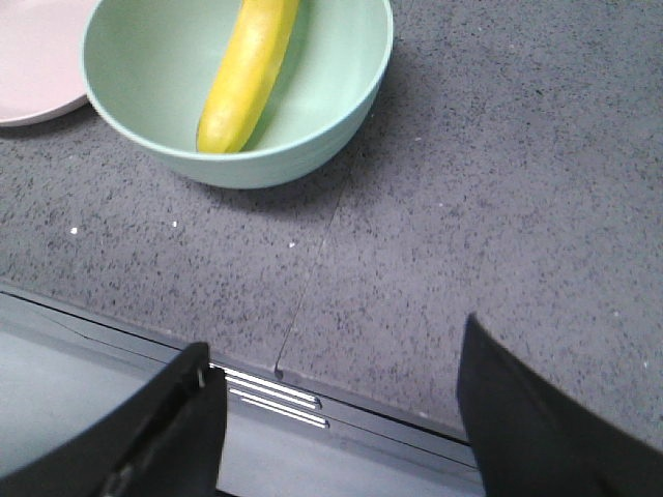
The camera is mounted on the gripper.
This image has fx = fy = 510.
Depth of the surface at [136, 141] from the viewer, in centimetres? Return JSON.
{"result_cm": 28.5}
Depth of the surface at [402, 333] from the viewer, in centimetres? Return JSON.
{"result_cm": 33.3}
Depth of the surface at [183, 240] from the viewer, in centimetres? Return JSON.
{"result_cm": 36.7}
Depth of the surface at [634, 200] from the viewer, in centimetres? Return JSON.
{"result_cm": 36.7}
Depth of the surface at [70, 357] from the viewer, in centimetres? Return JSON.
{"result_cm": 116.6}
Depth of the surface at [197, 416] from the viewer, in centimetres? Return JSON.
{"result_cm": 9.7}
